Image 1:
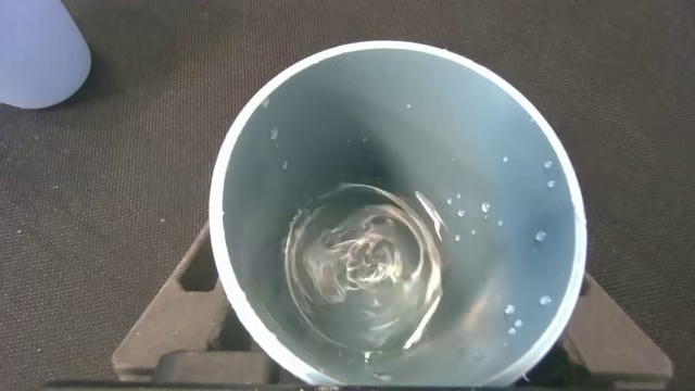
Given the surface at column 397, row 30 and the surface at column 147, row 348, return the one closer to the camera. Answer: the surface at column 147, row 348
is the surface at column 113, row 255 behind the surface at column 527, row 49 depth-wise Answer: nope
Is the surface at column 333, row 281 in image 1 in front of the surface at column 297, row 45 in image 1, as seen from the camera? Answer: yep
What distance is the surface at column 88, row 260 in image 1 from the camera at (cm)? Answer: roughly 16.6 centimeters
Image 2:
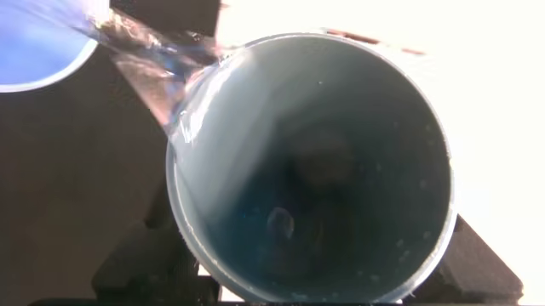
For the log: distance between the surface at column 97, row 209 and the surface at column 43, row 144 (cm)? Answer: roughly 9.9 centimeters
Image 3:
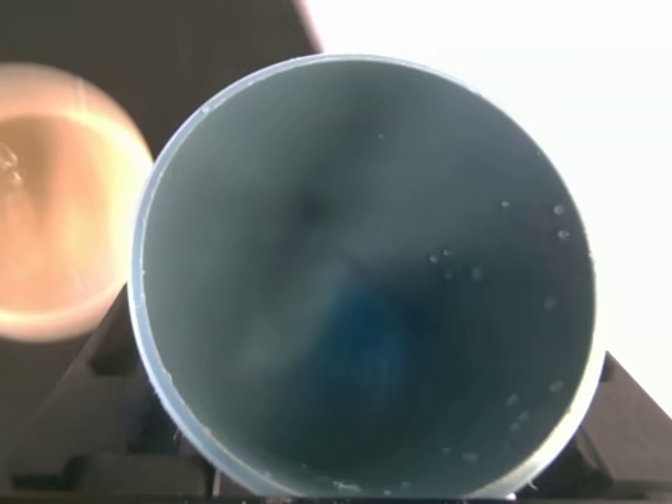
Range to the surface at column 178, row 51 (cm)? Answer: roughly 28.5 centimeters
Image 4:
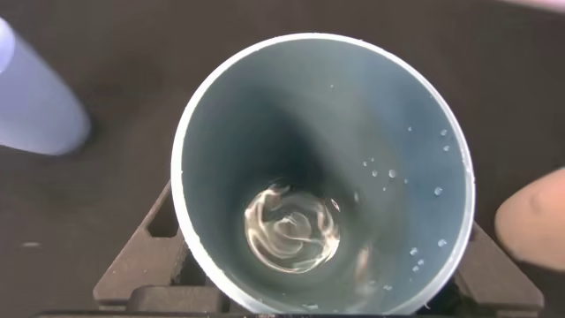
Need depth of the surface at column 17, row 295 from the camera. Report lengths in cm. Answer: roughly 21.9 centimeters
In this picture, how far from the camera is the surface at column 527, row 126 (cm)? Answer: roughly 27.5 centimeters
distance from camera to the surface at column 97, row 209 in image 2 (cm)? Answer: roughly 29.0 centimeters
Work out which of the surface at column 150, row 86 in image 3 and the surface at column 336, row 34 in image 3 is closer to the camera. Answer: the surface at column 150, row 86 in image 3
